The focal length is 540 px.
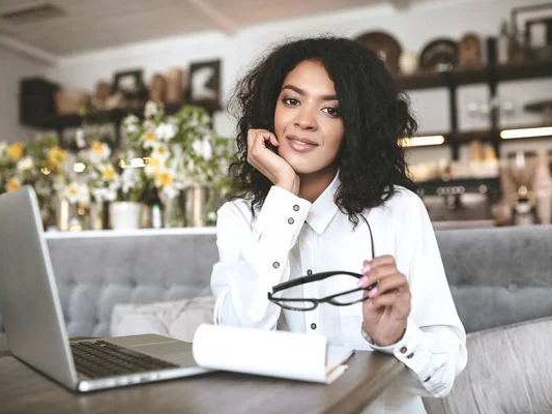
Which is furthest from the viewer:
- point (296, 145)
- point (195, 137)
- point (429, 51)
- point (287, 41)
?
point (429, 51)

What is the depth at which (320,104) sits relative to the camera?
125 cm

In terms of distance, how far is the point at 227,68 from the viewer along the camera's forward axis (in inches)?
210

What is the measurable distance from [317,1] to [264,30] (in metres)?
0.71

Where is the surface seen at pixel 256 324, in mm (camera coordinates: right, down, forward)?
(-36, 218, 1003)

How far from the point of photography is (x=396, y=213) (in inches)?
46.4

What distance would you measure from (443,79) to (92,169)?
9.88 ft

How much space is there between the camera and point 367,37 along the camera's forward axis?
15.3ft

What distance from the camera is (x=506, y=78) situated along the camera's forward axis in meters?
4.27

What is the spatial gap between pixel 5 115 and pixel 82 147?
3.67 metres

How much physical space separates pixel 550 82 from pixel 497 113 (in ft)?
1.71

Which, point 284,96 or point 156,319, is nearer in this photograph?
point 284,96

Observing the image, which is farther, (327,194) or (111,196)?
(111,196)

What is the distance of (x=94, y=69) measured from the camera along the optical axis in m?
6.00

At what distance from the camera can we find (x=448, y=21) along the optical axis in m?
4.56

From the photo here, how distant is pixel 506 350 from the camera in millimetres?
1388

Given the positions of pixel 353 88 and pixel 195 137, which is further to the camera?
pixel 195 137

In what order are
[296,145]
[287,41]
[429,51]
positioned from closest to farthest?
[296,145], [287,41], [429,51]

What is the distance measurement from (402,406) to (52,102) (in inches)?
228

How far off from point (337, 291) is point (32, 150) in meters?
1.97

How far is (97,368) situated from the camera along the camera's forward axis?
711 millimetres

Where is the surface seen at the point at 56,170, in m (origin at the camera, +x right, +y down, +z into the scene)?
(-1.02, -0.17, 2.53)

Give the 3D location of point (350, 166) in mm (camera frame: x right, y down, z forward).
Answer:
(175, -96, 1266)
